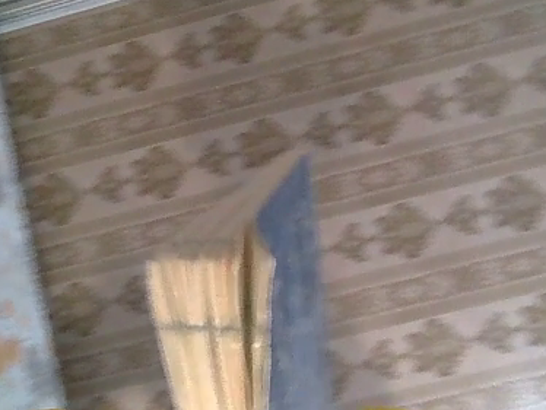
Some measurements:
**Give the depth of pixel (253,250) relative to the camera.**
115 millimetres from the camera.

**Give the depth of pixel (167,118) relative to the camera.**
704 millimetres from the camera.

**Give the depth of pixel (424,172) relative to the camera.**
707 millimetres from the camera.

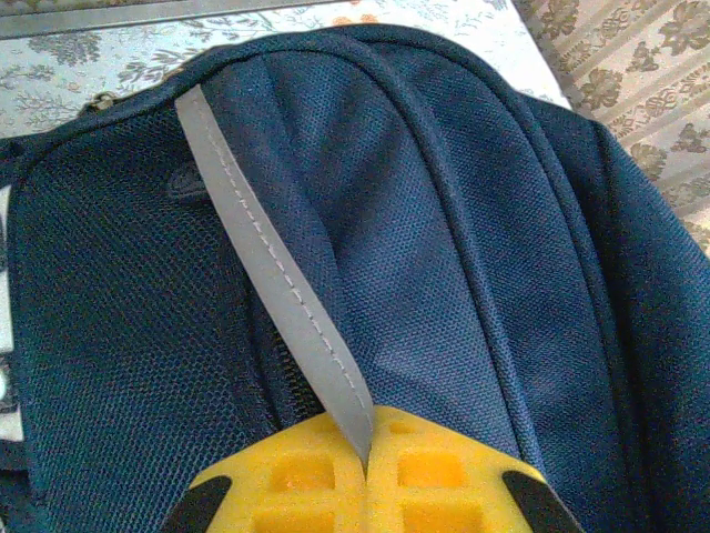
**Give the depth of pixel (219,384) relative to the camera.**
93 millimetres from the camera.

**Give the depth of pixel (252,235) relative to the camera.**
78 millimetres from the camera.

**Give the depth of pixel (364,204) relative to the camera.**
110 millimetres from the camera.

